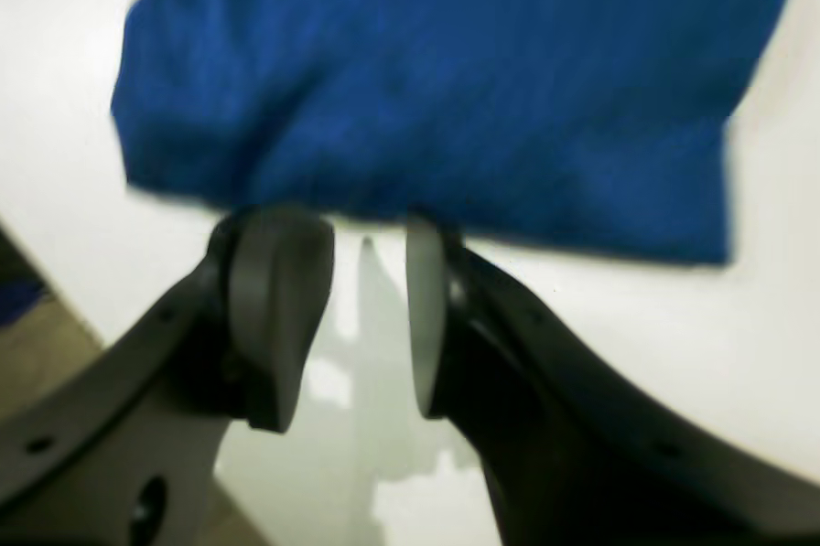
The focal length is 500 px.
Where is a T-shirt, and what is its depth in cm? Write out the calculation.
Location: (451, 79)
Edge pixels: (126, 28), (737, 102)
Apparent size = sqrt((737 - 126)^2 + (102 - 28)^2) = 615 px
True size ≈ 21.5 cm
Distance = focal length * true size / apparent size = 500 * 21.5 / 615 = 17.5 cm
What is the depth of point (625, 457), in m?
0.05
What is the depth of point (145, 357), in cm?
7.4
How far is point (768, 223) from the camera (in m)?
0.18
